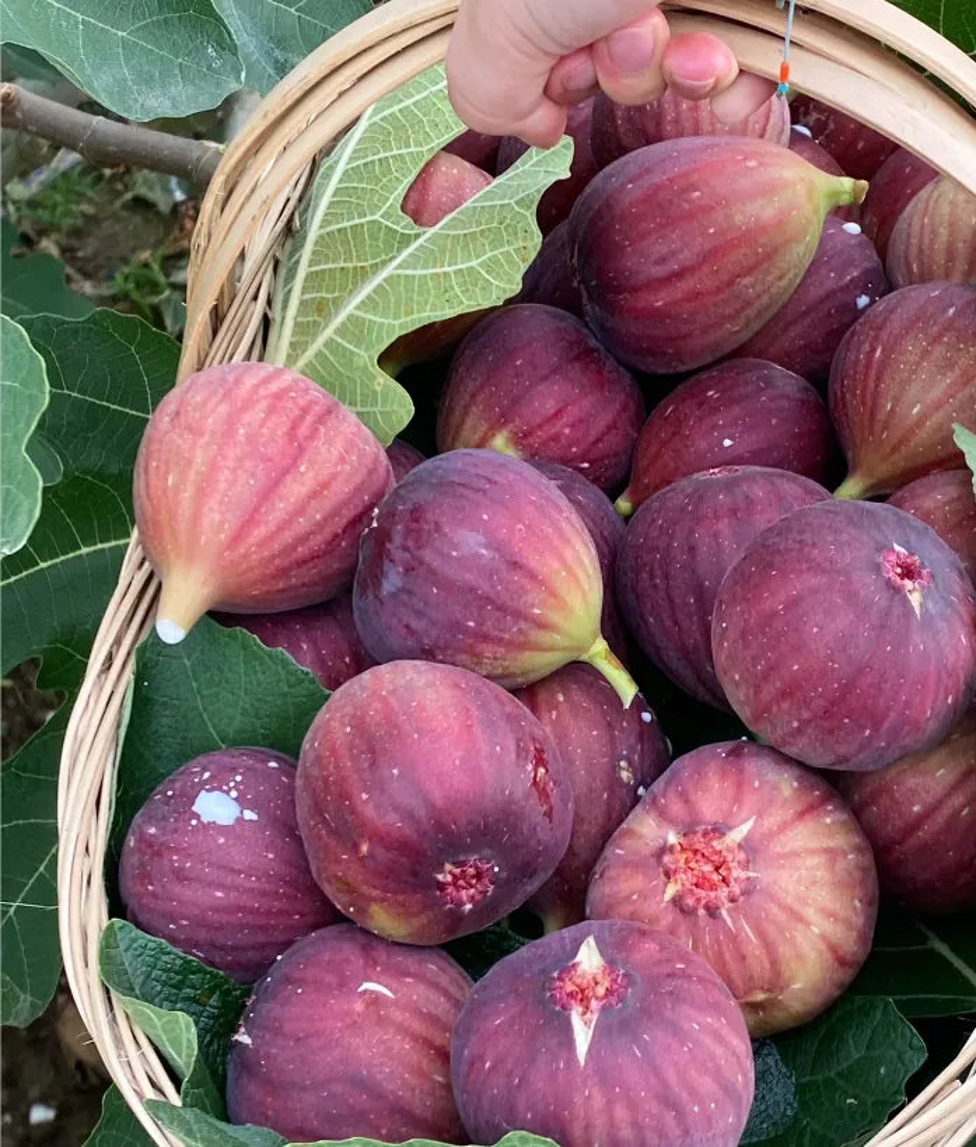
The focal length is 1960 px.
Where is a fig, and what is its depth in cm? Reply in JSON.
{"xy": [747, 878], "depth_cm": 34.0}
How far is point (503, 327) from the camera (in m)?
0.423
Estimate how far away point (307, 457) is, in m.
0.373
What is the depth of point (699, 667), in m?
0.379
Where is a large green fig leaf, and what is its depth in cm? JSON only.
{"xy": [395, 255], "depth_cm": 42.6}
